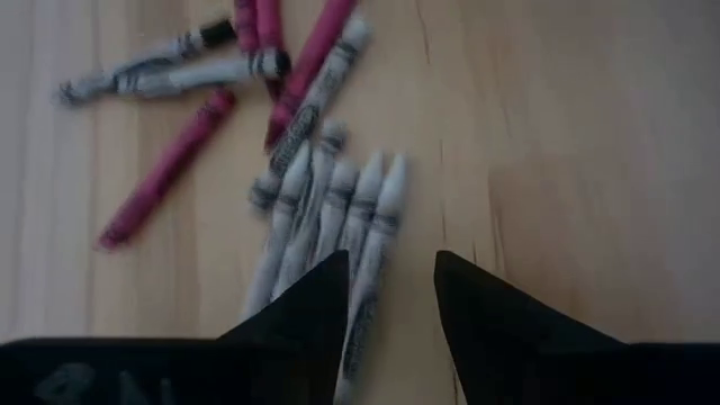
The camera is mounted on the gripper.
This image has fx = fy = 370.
### If the thin pink wax crayon at x=181, y=152 were mistakenly moved to exactly where the silver-grey crayon at x=353, y=41 is, would it shift to the right or left?
Right.

### If the robot grabbed the thin pink wax crayon at x=181, y=152 when it meant to grab the silver-grey crayon at x=353, y=41, did it err to the left or right?
Left.

